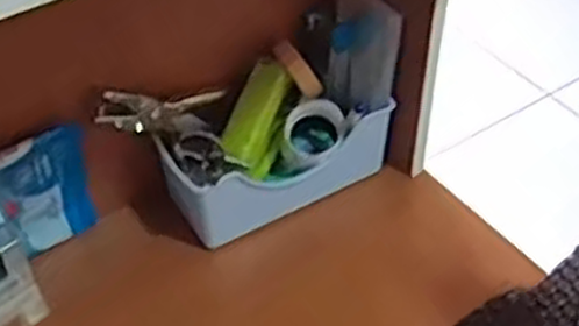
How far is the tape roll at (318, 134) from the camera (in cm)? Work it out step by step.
Endpoints: (314, 98), (314, 167)
Physical span: about 4.9 cm
Apparent span = 167 - 98 = 69 px
Focal length: about 890 px
Depth = focal length * physical span / apparent span = 890 * 4.9 / 69 = 63.2 cm
